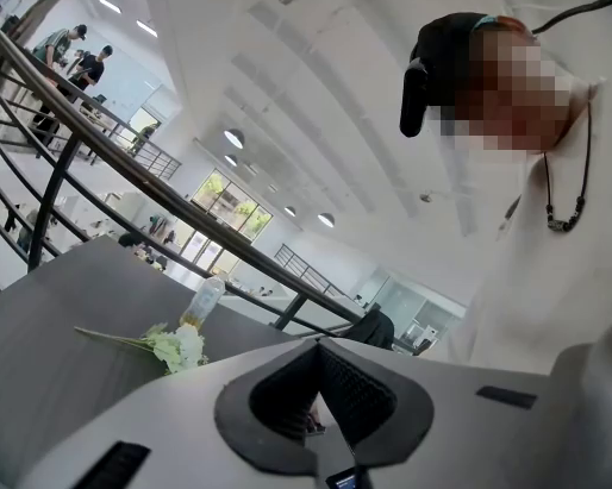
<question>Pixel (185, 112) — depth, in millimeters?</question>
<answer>3919 millimeters, roughly.</answer>
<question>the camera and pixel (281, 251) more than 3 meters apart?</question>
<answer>yes</answer>
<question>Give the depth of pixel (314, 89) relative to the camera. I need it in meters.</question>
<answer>That's 2.769 meters.</answer>
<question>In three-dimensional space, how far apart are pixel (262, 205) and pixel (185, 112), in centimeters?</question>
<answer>Somewhere around 455.2 centimeters.</answer>
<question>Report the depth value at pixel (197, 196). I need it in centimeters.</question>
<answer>Close to 644.4 centimeters.</answer>
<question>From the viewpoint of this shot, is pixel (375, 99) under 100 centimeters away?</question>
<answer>no</answer>
